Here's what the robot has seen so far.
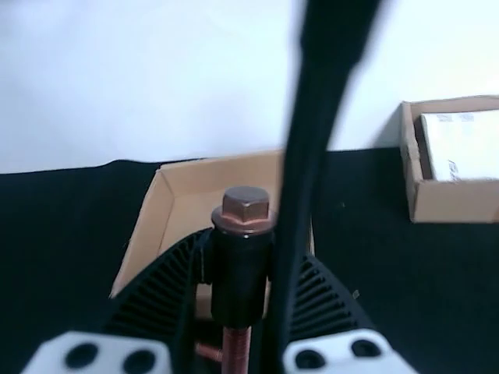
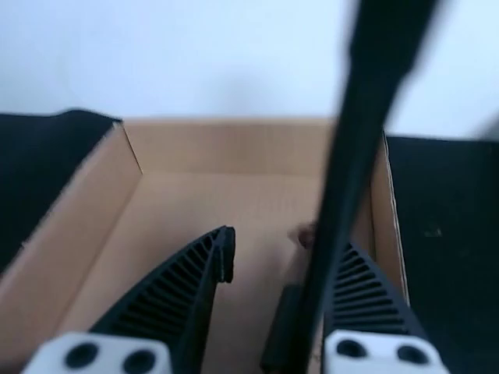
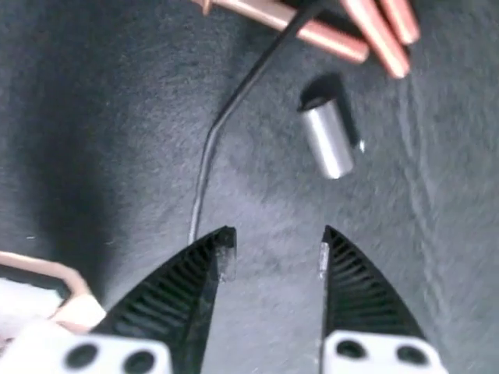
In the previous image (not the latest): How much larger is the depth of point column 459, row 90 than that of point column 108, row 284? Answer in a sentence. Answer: Seen from the camera, point column 459, row 90 lies further off than point column 108, row 284 by about 29 mm.
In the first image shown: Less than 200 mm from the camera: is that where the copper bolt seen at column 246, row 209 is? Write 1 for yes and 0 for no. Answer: 1
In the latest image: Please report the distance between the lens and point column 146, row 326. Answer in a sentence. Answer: The camera is separated from point column 146, row 326 by 84 mm.
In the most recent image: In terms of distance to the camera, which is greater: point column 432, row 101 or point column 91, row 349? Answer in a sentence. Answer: When point column 432, row 101 and point column 91, row 349 are compared by camera distance, the farther is point column 432, row 101.
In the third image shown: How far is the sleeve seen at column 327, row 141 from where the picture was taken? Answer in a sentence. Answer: The estimated depth of the sleeve seen at column 327, row 141 from the camera is 174 mm.
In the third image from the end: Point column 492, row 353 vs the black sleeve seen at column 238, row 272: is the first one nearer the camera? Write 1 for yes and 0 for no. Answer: 0
